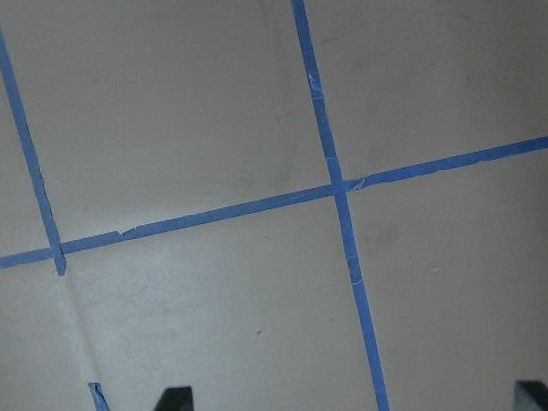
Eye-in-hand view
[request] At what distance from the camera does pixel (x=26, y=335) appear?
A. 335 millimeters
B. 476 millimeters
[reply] B
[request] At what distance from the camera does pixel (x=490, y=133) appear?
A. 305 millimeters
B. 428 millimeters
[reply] B
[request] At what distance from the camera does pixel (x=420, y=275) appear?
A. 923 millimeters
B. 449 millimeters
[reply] B
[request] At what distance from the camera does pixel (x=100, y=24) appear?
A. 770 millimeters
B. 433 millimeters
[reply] B
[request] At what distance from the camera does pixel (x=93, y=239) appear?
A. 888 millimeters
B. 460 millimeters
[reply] B
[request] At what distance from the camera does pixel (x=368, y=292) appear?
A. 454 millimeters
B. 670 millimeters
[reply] A
